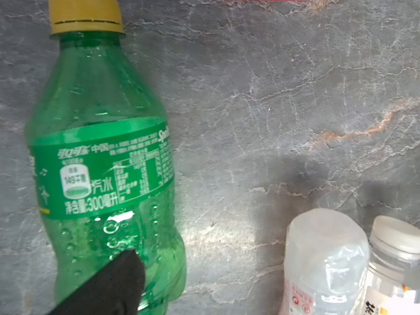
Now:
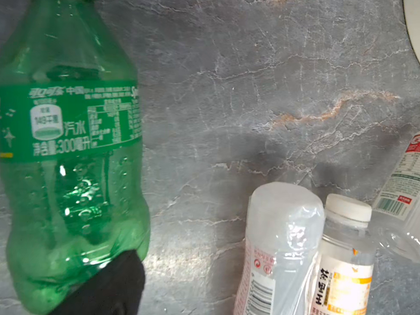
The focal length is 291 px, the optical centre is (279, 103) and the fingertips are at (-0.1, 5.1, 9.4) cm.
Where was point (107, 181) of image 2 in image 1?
[139, 228]
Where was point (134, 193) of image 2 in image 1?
[168, 233]
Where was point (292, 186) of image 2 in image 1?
[334, 214]
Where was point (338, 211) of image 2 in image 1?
[386, 240]
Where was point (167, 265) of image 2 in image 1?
[208, 288]
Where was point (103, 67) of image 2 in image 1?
[129, 115]
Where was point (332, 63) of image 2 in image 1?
[381, 71]
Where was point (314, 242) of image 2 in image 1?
[357, 281]
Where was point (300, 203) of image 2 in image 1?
[342, 240]
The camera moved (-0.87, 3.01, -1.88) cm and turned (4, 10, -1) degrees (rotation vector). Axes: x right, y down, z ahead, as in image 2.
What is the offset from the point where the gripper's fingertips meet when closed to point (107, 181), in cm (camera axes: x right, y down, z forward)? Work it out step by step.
Match in image 1: (139, 228)
Lens distortion: small
With the camera's turn undone = (139, 228) rotated by (-4, -10, 1) degrees = (60, 265)
Disparity in y = 265 - 181 = 84 px
Pixels from centre = 265 - 103 = 162 px
Depth = (focal length * move down - pixels from centre * move ahead) / disparity = (291 * 3.01 - 162 * (-1.88)) / 84 = (875.91 - (-304.56)) / 84 = 1180.47 / 84 = 14.1 cm
Right of the camera ~ -8.4 cm
Down from the camera ~ 3.5 cm
From the fingertips = (right, down, depth) - fingertips = (-8.4, 3.5, 14.1) - (-0.1, 5.1, 9.4) = (-8.3, -1.6, 4.7) cm
Between the fingers? no
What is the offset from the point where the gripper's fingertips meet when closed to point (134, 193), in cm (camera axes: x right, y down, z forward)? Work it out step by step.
Match in image 1: (168, 233)
Lens distortion: small
With the camera's turn undone = (168, 233) rotated by (-4, -10, 1) degrees = (97, 269)
Disparity in y = 269 - 193 = 76 px
Pixels from centre = 269 - 103 = 166 px
Depth = (focal length * move down - pixels from centre * move ahead) / disparity = (291 * 3.01 - 166 * (-1.88)) / 76 = (875.91 - (-312.08)) / 76 = 1187.99 / 76 = 15.6 cm
Right of the camera ~ -7.8 cm
Down from the camera ~ 4.5 cm
From the fingertips = (right, down, depth) - fingertips = (-7.8, 4.5, 15.6) - (-0.1, 5.1, 9.4) = (-7.7, -0.6, 6.2) cm
Between the fingers? no
